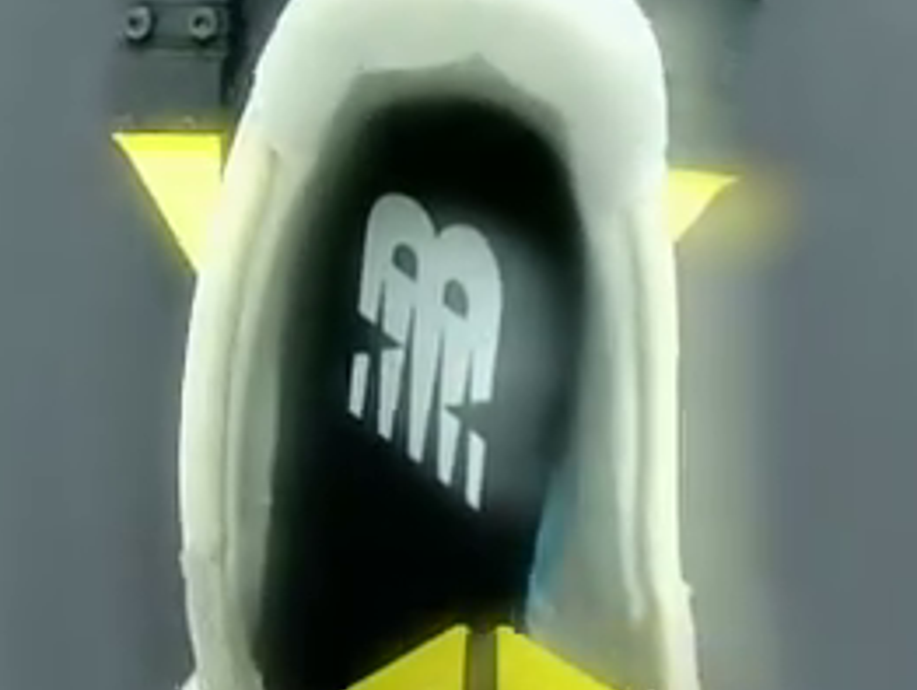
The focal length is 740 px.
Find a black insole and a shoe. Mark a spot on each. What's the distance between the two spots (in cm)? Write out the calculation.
Black insole: at (439, 257), depth ~ 14.0 cm
Shoe: at (432, 327), depth ~ 14.0 cm
Gap across the image ~ 1.3 cm
Depth gap = 14.0 - 14.0 = 0.0 cm
Distance = sqrt(gap across the image**2 + depth gap**2) = sqrt(1.3**2 + 0.0**2) = 1.3 cm
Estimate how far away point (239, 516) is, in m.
0.103
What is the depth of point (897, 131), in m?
0.202
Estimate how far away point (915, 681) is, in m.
0.214
